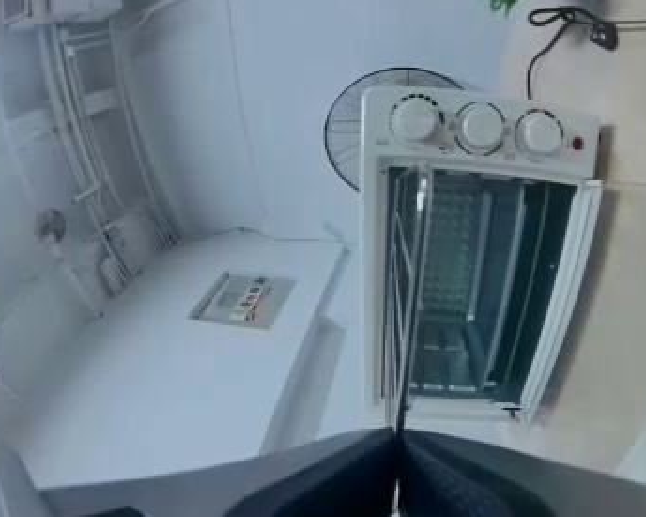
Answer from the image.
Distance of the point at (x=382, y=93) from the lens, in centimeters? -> 26.5 centimeters
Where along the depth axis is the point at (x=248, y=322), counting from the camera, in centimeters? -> 163.4 centimeters
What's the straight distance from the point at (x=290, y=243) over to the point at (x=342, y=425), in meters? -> 1.435 meters
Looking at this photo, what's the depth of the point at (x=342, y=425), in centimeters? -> 116.2 centimeters
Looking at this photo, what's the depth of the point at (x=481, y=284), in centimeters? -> 49.8 centimeters
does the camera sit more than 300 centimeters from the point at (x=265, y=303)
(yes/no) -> No
